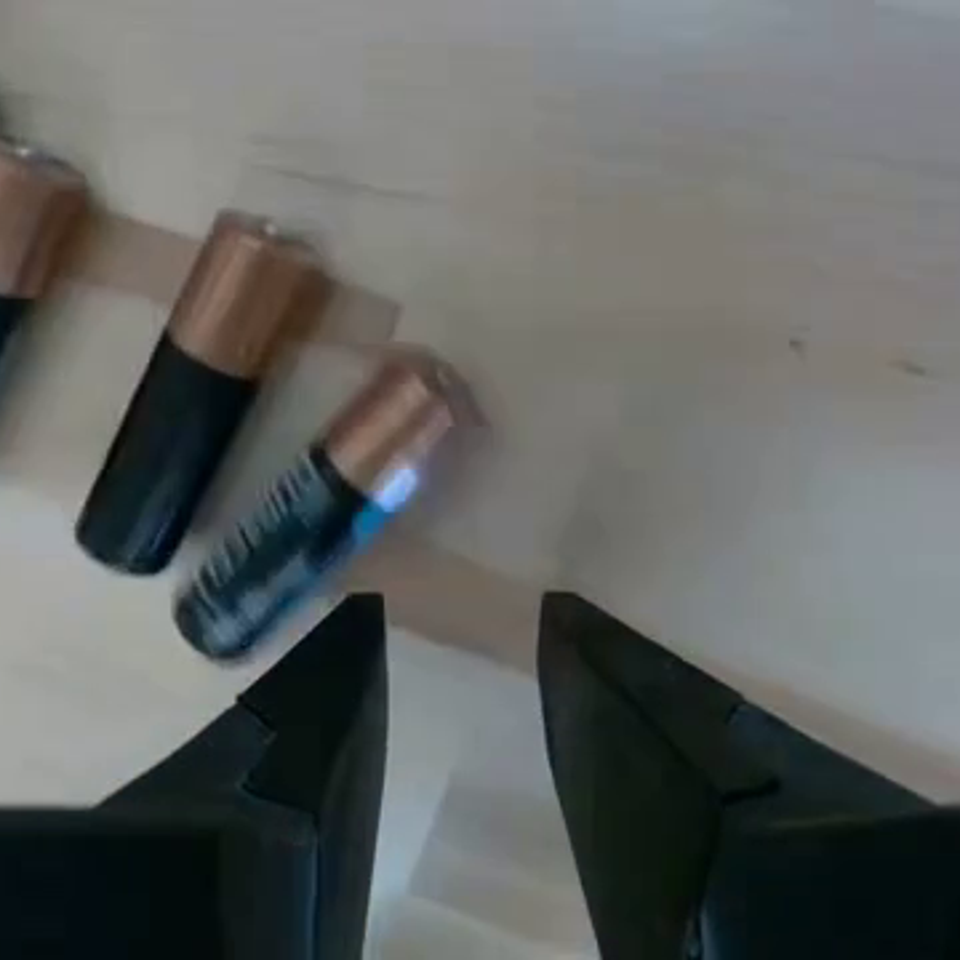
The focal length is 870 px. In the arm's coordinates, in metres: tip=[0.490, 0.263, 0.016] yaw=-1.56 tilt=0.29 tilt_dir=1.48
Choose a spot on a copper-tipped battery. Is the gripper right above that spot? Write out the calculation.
Copper-tipped battery: at (252, 281)
Going straight down, the gripper lands at: (473, 601)
Error right in the image ~ -0.027 m
Error up in the image ~ 0.042 m
Image right, in the arm's axes = (cos(yaw), sin(yaw)) = (cos(-1.56), sin(-1.56)) = (0.011, -1.000)
Image up, in the arm's axes = (-sin(yaw), cos(yaw)) = (1.000, 0.011)
Move = error right * image right + error up * image up = -0.027 * (0.011, -1.000) + 0.042 * (1.000, 0.011) = (0.042, 0.027) m
New position = tip + move = (0.490, 0.263) + (0.042, 0.027) = (0.532, 0.290) m
Length of the move = sqrt(0.042**2 + 0.027**2) = 0.050 m
Lined up (within 0.02 m)? 0.050 >= 0.02, so no
